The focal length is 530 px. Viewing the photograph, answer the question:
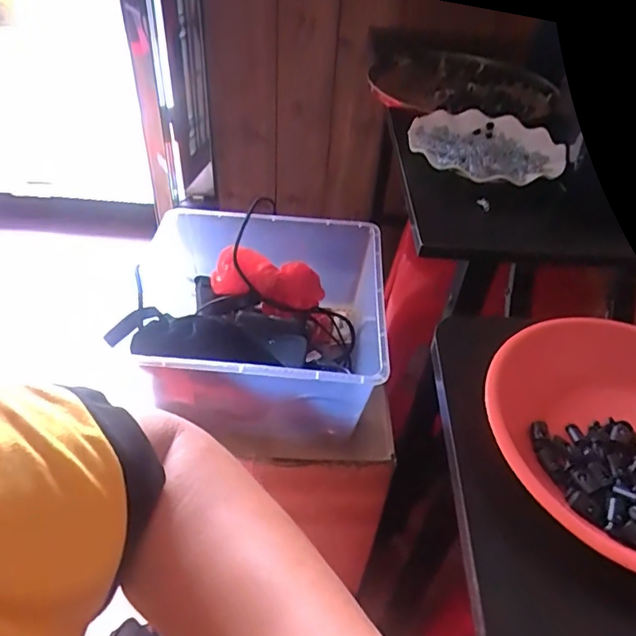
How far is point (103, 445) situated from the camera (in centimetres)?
23.9

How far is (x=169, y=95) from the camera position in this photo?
1.502 meters

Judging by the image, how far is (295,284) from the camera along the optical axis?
755 millimetres

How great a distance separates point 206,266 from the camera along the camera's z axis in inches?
32.80

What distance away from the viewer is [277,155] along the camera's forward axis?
1556mm

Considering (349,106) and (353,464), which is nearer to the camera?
(353,464)

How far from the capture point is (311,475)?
637 mm

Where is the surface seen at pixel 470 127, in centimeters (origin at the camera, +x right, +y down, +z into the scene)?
(19.9, -24.8, 68.6)

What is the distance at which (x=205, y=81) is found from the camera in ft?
5.530

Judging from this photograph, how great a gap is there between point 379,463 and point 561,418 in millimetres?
310

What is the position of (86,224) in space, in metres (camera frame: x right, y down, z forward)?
(-0.811, -0.327, 1.844)

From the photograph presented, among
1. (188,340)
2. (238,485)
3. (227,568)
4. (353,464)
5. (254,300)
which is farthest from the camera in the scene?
(254,300)

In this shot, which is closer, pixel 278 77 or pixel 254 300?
pixel 254 300

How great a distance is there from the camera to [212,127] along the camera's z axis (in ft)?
5.746

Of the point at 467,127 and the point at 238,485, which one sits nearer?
the point at 238,485

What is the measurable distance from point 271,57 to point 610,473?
4.458ft

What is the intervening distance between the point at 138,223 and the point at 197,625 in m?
1.739

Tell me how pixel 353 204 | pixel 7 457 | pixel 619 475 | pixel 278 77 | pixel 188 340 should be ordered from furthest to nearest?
pixel 353 204, pixel 278 77, pixel 188 340, pixel 619 475, pixel 7 457

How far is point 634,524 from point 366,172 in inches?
54.88

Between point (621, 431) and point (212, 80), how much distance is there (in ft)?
5.366

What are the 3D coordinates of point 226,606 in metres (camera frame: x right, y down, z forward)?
(-0.040, 0.126, 0.229)

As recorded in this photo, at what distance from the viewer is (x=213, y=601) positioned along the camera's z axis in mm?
232

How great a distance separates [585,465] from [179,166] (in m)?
1.721
